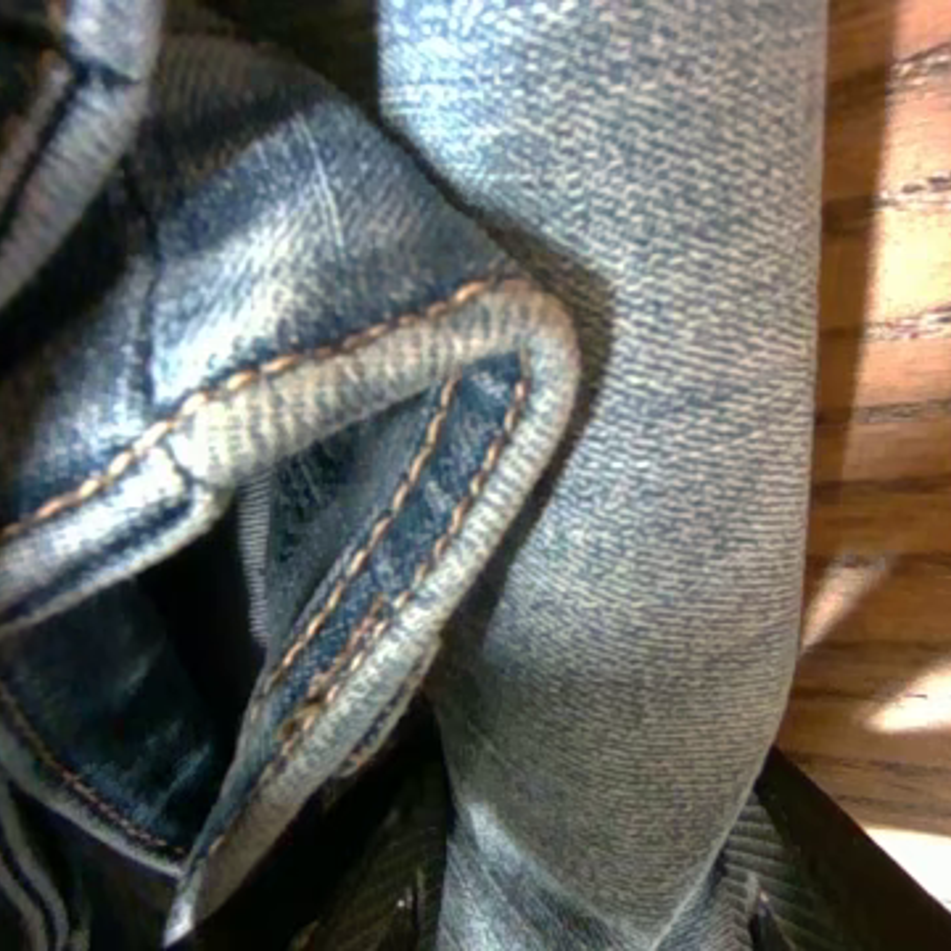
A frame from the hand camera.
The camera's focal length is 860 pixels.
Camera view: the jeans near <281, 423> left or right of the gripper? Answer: Left
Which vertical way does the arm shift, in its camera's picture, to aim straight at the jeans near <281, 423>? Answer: Up
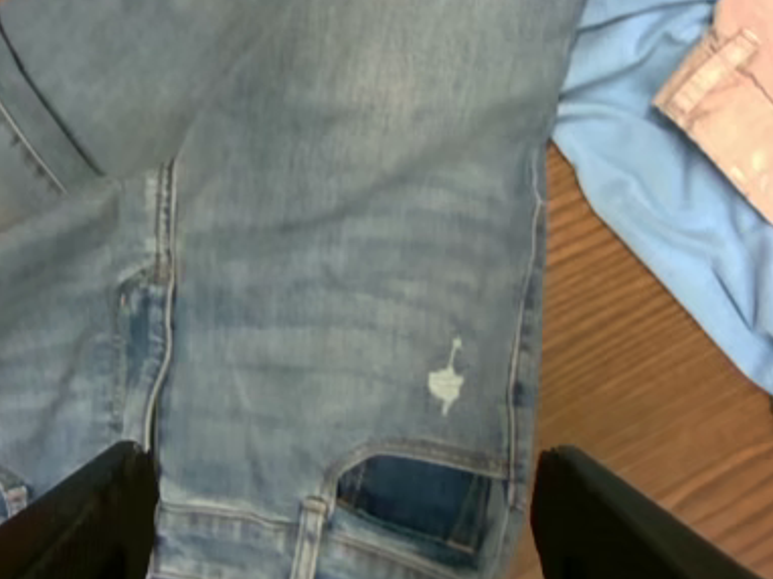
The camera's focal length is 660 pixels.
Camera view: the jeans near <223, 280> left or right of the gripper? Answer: Left
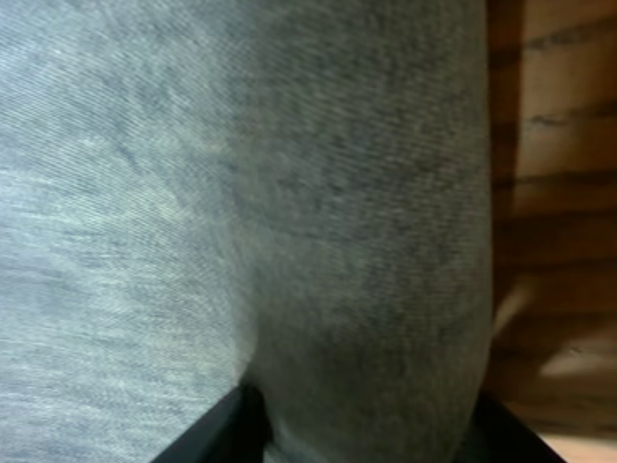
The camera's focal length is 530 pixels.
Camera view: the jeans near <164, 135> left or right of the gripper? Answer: Left
